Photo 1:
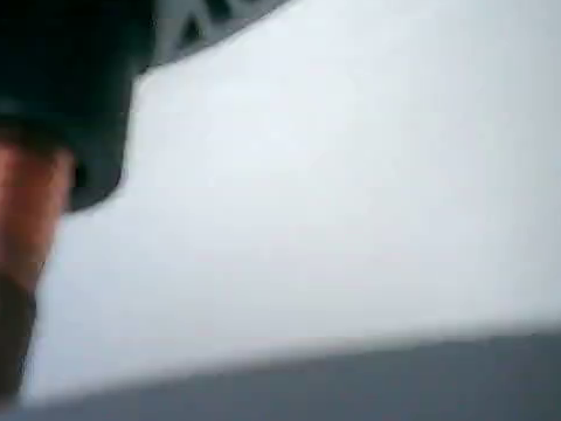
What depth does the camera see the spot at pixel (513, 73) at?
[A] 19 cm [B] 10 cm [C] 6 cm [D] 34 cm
D
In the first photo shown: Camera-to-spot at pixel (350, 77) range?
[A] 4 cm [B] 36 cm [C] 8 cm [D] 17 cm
B
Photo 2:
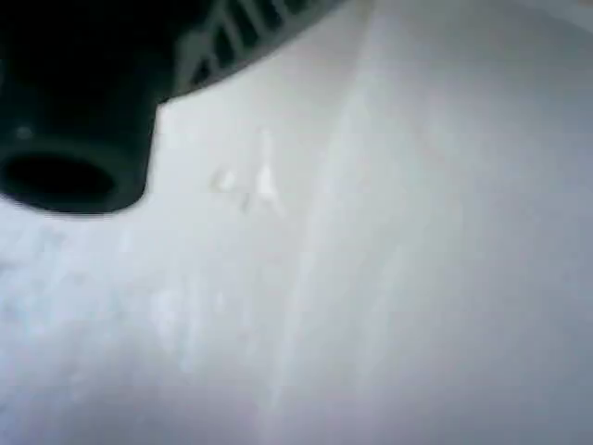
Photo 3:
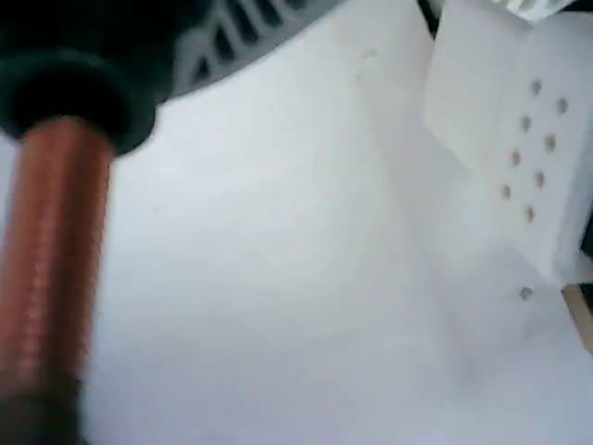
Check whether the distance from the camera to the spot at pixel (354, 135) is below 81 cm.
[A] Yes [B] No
A
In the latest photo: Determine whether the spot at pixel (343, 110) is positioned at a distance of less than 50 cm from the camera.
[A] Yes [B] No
A
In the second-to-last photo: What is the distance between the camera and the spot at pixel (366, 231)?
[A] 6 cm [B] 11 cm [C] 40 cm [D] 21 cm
D
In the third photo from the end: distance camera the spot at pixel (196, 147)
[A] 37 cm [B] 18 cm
A
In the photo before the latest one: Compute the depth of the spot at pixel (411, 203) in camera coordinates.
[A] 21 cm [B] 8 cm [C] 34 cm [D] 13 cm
A
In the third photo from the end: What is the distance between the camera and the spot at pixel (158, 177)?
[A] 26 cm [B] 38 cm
B
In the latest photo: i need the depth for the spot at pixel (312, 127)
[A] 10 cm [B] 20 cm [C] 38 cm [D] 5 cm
C
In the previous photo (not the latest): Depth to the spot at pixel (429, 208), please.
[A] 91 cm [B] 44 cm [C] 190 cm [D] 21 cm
D
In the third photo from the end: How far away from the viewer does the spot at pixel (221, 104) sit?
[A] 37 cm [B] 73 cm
A
